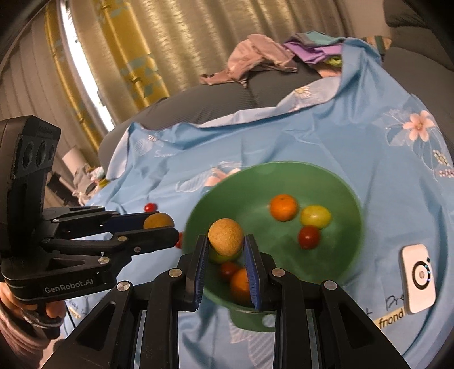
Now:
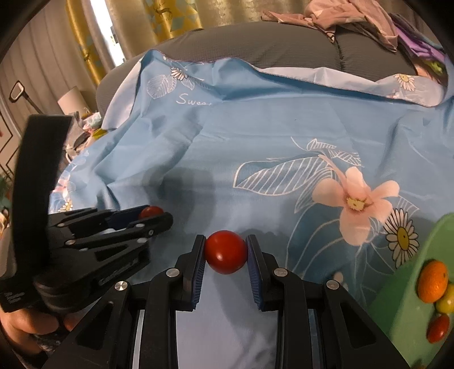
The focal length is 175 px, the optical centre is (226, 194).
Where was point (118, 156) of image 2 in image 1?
[123, 193]
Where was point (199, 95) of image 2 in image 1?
[168, 149]
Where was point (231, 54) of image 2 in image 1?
[181, 119]
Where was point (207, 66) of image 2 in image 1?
[168, 131]
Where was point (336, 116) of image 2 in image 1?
[241, 143]
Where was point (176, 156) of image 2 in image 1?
[154, 185]
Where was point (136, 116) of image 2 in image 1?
[130, 168]
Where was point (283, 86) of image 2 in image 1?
[216, 132]
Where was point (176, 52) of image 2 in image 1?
[149, 123]
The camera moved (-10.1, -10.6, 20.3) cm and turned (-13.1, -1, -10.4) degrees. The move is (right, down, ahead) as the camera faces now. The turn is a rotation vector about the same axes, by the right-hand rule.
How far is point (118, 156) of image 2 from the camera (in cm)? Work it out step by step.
Match in image 1: (123, 193)
Lens distortion: too large to triangulate
Depth ≈ 30.6 cm
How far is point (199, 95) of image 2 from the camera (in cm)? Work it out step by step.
Match in image 1: (168, 149)
Lens distortion: too large to triangulate
Depth ≈ 37.7 cm
